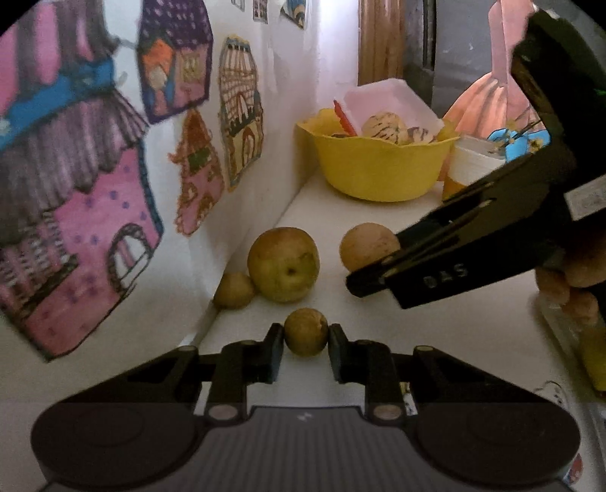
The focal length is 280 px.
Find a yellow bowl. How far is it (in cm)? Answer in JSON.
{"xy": [375, 170], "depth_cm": 29.9}
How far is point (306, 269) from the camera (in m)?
0.18
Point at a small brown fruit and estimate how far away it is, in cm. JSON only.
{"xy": [234, 293], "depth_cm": 18.7}
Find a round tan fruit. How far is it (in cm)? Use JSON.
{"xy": [283, 257], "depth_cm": 17.9}
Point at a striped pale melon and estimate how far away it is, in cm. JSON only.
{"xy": [386, 125], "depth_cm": 26.4}
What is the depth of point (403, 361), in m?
0.10
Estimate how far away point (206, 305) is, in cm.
15.2
